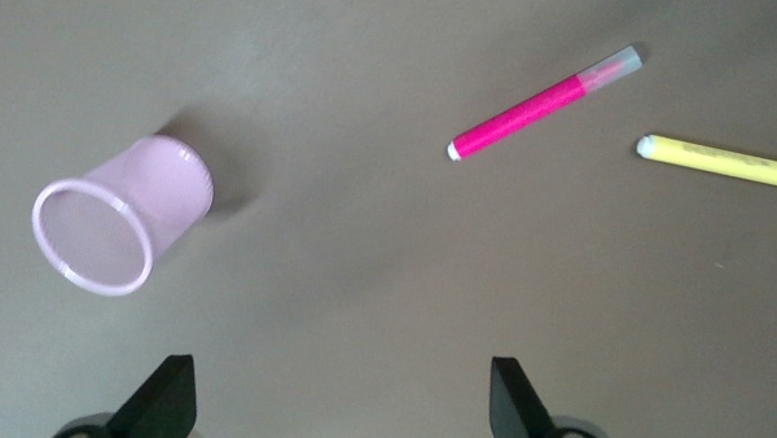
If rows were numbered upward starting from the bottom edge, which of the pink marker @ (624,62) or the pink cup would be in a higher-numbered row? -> The pink marker
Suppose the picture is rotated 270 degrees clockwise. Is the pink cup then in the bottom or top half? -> Bottom
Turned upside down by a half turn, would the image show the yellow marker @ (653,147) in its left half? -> Yes
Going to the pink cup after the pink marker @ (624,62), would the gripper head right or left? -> Left
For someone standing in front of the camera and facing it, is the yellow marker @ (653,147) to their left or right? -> Left
